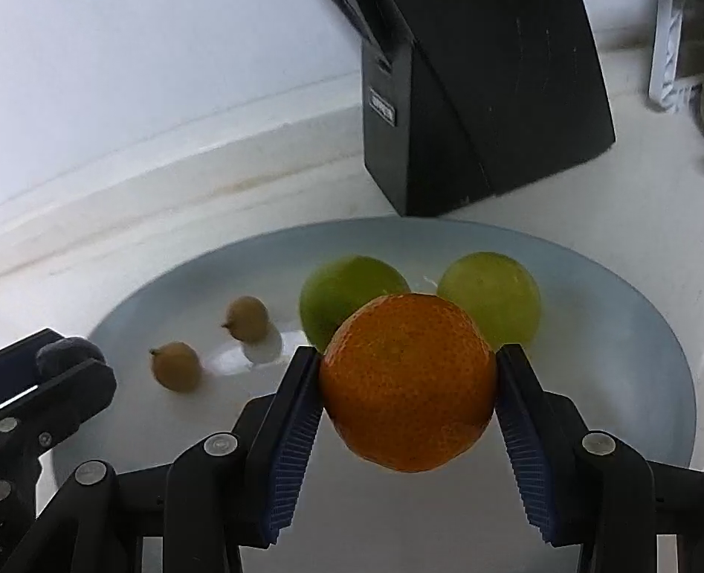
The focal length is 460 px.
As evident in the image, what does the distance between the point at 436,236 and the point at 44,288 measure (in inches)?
12.97

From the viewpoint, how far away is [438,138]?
0.803 feet

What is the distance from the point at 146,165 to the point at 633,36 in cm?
45.0

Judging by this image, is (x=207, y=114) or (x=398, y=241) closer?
(x=398, y=241)

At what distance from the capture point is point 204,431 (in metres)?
0.213

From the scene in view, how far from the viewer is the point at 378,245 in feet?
0.837

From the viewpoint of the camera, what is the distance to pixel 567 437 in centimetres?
7.4

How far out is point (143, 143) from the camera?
32.9cm

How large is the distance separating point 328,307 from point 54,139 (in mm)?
292

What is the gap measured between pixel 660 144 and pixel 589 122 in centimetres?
8.9

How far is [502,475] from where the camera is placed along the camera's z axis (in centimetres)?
16.8

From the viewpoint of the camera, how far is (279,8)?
0.277m

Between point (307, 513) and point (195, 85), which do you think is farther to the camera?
point (195, 85)

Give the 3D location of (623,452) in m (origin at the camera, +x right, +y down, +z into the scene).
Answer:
(0.046, 0.031, 0.067)

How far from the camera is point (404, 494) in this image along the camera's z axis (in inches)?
6.83

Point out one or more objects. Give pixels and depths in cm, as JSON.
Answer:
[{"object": "orange", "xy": [407, 379], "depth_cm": 9.9}]

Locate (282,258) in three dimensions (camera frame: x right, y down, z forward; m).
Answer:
(-0.041, -0.016, 0.267)

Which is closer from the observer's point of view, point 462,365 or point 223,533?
point 223,533
